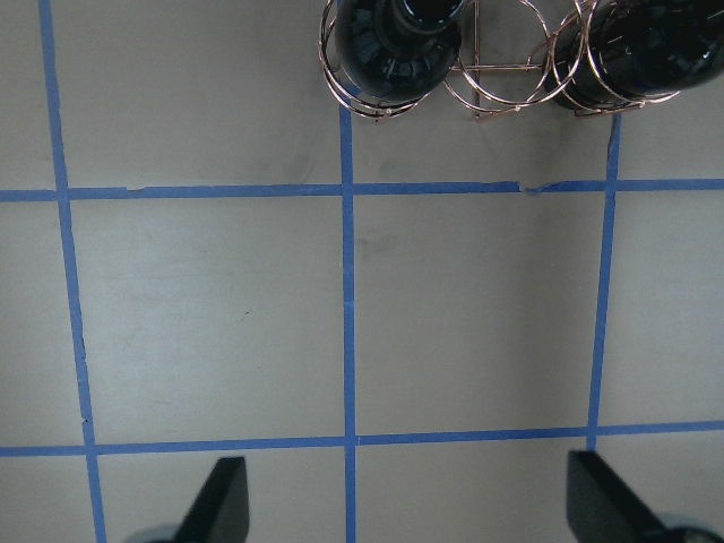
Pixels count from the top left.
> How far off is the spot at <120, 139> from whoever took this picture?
It's 442 millimetres away.
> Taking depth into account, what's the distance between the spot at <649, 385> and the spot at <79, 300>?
Looks like 540 millimetres.
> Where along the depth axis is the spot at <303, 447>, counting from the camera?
I'd estimate 502 millimetres.
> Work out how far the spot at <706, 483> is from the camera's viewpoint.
About 532 millimetres from the camera.
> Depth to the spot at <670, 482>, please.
About 530 millimetres.
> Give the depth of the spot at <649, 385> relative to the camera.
That's 508 millimetres.
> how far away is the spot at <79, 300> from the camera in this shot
The depth is 465 millimetres.
